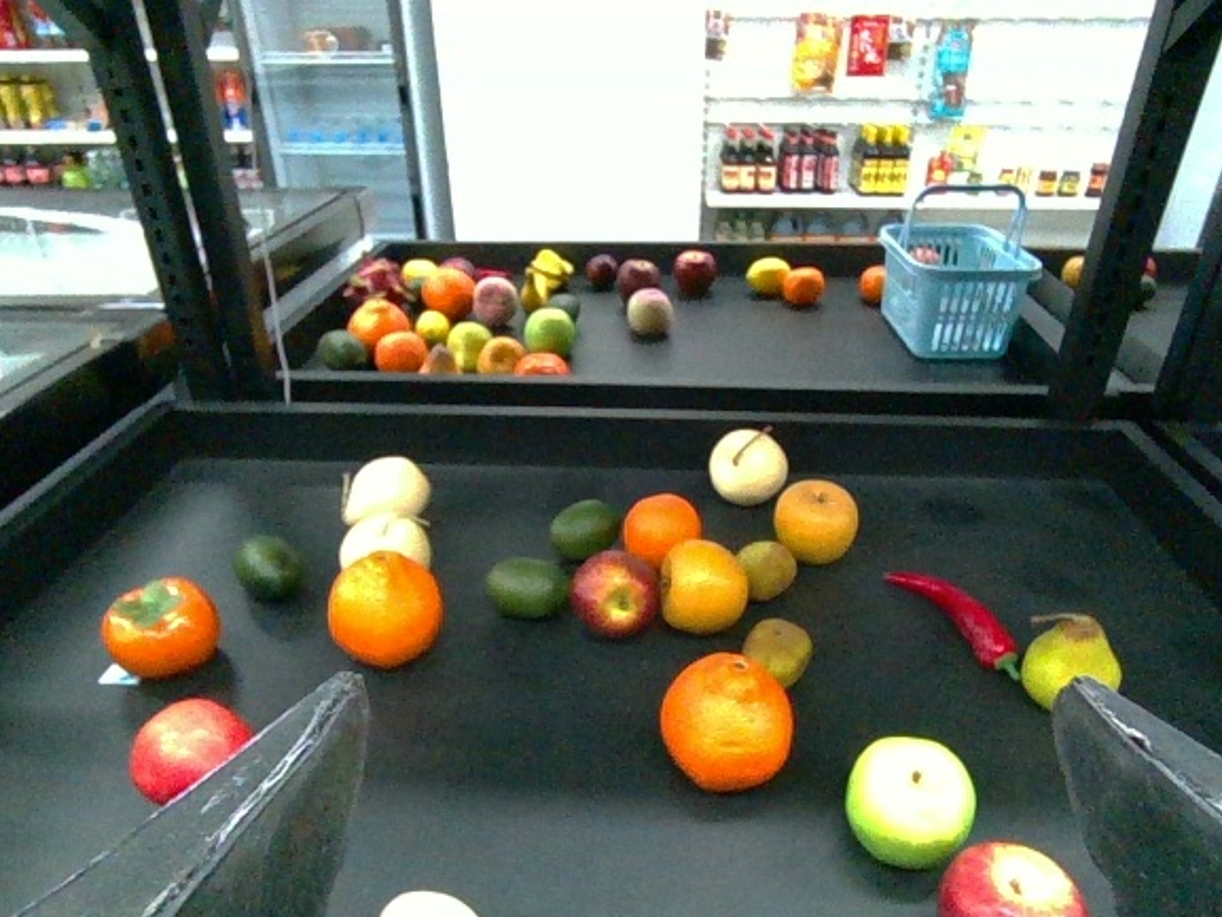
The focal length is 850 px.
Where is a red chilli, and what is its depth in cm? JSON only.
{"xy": [985, 632], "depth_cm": 74.8}
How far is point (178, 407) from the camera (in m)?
1.035
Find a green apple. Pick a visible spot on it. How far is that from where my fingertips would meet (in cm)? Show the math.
Where the fingertips would meet: at (701, 707), depth ≈ 10.0 cm
Green apple: at (909, 799), depth ≈ 54.6 cm
Ahead = object depth - fingertip depth = 54.6 - 10.0 = 44.6 cm
Right of the fingertips ≈ 17.1 cm
Down from the fingertips ≈ 16.0 cm
Straight-line distance = √(ahead² + right² + down²) = √(44.6² + 17.1² + 16.0²) = 50.4 cm
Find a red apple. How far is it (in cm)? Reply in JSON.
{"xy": [1011, 915], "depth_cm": 47.0}
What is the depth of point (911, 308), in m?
1.441
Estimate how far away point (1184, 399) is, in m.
1.064
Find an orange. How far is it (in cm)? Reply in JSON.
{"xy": [727, 718], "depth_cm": 58.5}
